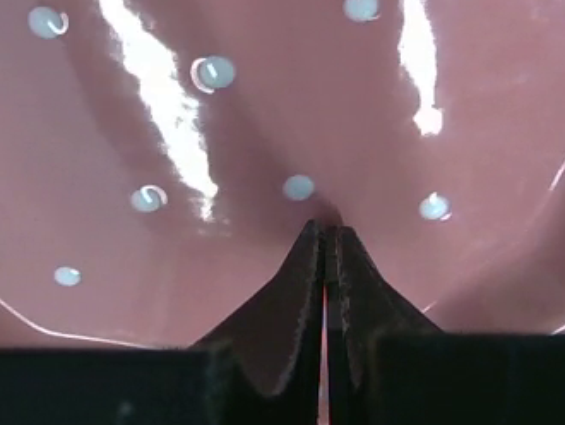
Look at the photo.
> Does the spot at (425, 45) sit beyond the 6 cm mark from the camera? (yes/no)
yes
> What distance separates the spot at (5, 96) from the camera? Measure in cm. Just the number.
14.1
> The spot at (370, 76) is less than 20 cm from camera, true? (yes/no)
yes
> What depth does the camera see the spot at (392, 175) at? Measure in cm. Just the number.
15.0
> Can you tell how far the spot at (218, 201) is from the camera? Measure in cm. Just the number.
15.4
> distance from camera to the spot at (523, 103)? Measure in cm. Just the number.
13.9
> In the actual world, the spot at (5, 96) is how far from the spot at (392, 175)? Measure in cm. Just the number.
8.3
